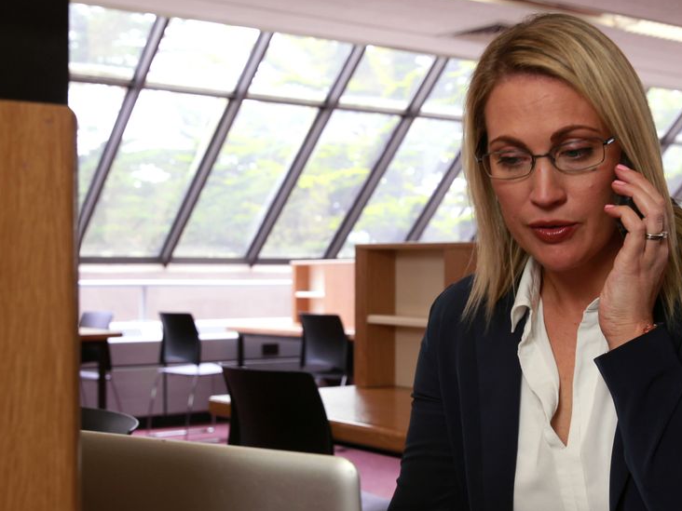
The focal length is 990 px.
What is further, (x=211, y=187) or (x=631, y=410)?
(x=211, y=187)

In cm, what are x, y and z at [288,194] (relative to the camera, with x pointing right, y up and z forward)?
(-49, 57, 917)

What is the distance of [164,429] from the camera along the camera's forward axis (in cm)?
754

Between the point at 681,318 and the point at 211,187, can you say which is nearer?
the point at 681,318

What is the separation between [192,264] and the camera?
9.17 m

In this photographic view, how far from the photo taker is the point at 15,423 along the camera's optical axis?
1.82 ft

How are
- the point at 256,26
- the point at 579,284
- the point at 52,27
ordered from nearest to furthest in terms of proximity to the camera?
the point at 579,284
the point at 52,27
the point at 256,26

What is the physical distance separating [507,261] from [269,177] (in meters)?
7.66

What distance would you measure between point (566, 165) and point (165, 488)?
659mm

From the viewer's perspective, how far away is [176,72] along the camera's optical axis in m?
7.95

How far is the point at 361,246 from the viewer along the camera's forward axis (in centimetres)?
405

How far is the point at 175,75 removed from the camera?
313 inches

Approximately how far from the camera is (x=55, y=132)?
1.86ft

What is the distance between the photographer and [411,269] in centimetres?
412

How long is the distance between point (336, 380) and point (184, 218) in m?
2.66

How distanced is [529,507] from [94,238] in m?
7.61

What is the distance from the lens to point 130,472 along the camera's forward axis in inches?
31.9

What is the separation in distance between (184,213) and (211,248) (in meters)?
0.56

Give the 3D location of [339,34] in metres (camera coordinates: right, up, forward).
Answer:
(-0.01, 1.73, 7.73)

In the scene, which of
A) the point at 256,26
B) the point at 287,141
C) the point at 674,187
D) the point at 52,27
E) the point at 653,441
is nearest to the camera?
the point at 653,441

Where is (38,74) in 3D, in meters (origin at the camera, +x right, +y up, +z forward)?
(-1.52, 0.91, 5.01)

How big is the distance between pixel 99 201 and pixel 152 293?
94 cm
